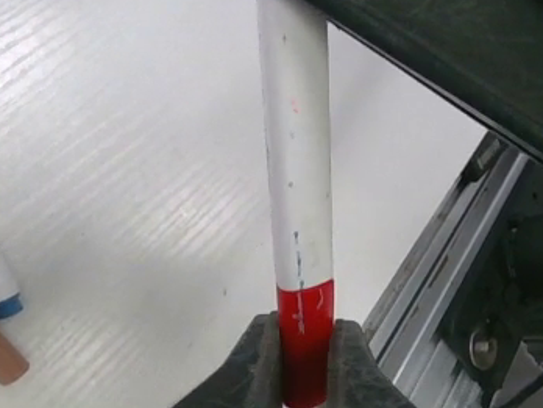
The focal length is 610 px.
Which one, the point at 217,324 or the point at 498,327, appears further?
the point at 498,327

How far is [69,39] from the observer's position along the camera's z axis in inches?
10.59

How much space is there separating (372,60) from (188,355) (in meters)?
0.21

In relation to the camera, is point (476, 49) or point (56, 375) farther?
point (56, 375)

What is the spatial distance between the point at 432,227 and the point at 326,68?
30.2 centimetres

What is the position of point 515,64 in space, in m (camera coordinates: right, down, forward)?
(0.042, -0.024, 0.102)

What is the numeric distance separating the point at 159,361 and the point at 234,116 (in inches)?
4.90

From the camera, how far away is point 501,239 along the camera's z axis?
0.42 meters

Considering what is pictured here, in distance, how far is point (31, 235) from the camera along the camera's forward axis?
0.25m

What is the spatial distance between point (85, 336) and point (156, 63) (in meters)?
0.13

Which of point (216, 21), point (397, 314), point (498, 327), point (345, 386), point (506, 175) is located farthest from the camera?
point (506, 175)

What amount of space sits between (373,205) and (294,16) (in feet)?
0.87

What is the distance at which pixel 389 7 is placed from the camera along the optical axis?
10.1 cm

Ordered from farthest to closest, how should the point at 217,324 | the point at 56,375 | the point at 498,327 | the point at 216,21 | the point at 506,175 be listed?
the point at 506,175
the point at 498,327
the point at 216,21
the point at 217,324
the point at 56,375

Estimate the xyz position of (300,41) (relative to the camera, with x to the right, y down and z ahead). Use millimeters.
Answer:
(5, -28, 108)

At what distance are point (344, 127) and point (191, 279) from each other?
13.4 cm

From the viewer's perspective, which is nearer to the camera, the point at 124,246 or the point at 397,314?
the point at 124,246

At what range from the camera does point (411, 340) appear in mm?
366

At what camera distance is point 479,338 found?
0.39 meters

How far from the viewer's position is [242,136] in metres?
0.31

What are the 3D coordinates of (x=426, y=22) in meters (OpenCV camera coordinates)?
(0.026, -0.030, 0.102)

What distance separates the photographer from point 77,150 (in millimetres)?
263

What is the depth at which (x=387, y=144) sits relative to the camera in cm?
37.9
